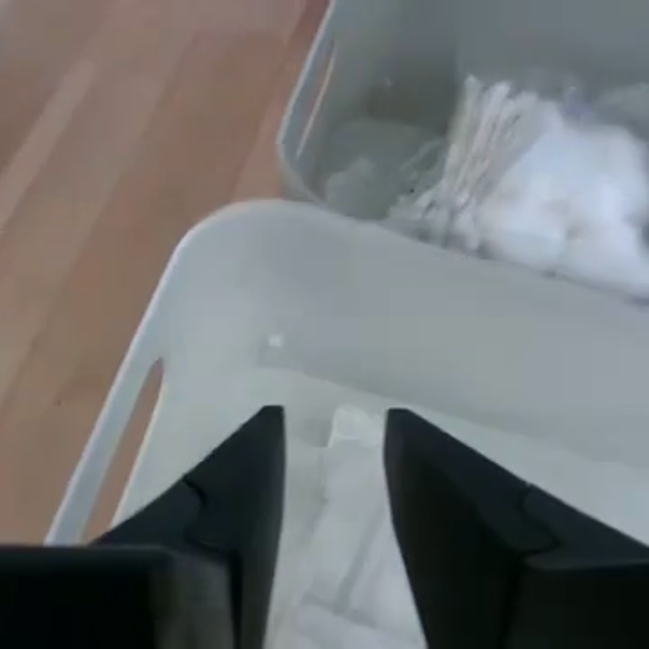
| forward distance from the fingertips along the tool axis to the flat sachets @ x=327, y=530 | 49 millimeters. |
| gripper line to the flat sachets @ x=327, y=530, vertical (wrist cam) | Down: 62 millimeters. |
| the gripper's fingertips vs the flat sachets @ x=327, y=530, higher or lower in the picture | Higher. |
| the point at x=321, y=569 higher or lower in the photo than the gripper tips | Lower. |
